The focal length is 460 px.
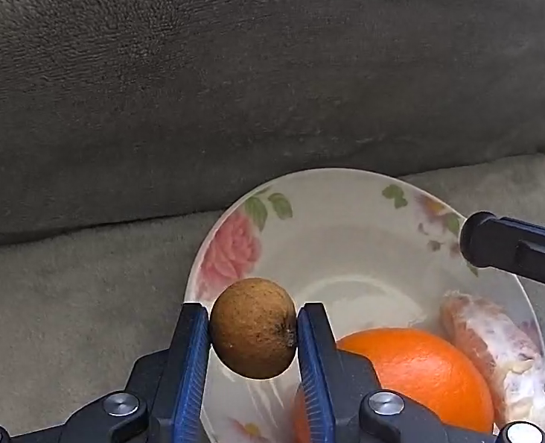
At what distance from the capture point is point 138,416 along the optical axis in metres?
0.08

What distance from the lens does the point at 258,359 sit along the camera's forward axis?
0.372 feet

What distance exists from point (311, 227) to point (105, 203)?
96mm

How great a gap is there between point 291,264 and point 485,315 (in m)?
0.09

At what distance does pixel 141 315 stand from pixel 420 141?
0.19 meters

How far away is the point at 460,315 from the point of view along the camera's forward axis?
0.596 feet

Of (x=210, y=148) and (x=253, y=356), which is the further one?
(x=210, y=148)

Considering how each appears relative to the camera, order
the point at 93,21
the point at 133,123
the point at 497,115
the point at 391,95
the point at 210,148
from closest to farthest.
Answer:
the point at 93,21 → the point at 133,123 → the point at 210,148 → the point at 391,95 → the point at 497,115

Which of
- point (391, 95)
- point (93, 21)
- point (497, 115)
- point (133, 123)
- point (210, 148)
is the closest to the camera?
point (93, 21)

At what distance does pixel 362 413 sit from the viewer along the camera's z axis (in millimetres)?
78

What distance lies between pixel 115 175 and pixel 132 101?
43 millimetres

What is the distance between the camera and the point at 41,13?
0.325 feet

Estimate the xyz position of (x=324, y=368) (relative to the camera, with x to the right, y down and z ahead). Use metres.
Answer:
(0.011, 0.031, 0.092)

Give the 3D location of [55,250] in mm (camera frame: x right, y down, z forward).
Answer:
(-97, 14, 189)

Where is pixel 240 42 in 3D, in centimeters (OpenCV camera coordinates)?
(-1.1, -6.1, 14.8)

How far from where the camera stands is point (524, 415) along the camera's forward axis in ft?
0.45

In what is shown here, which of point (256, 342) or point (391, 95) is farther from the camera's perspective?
point (391, 95)

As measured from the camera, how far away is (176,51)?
136 millimetres

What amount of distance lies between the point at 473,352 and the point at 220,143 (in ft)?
0.45

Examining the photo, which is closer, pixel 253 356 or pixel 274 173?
pixel 253 356

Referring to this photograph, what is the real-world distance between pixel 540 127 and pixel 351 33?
241mm

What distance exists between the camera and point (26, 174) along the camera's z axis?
0.504 feet

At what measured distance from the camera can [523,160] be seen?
0.36m
